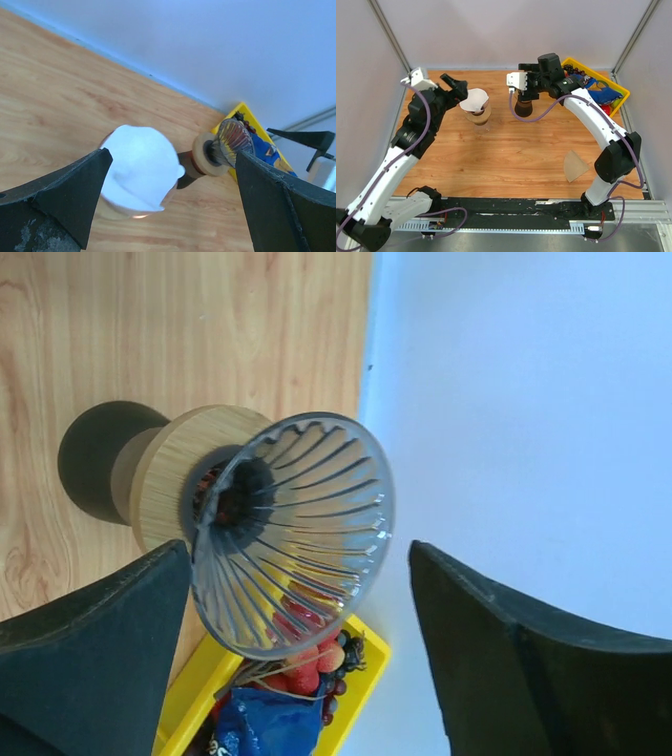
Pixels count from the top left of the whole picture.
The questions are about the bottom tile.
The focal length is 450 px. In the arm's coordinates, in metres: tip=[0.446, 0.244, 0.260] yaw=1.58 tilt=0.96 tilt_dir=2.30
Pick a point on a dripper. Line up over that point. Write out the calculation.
Dripper: at (315, 494)
Where the gripper would land: (151, 500)
Offset right in the image ≈ 0.074 m
Offset up in the image ≈ -0.006 m
Image right, in the arm's axes = (cos(yaw), sin(yaw)) = (cos(1.58), sin(1.58)) = (-0.009, 1.000)
Image up, in the arm's axes = (-sin(yaw), cos(yaw)) = (-1.000, -0.009)
Move = offset right × image right + offset up × image up = 0.074 × (-0.009, 1.000) + (-0.006) × (-1.000, -0.009) = (0.005, 0.074) m
Target = tip + move = (0.446, 0.244) + (0.005, 0.074) = (0.451, 0.318) m
Distance to move = √(0.005² + 0.074²) = 0.074 m
Lined up before moving (within 0.02 m)? 0.074 ≥ 0.02, so no
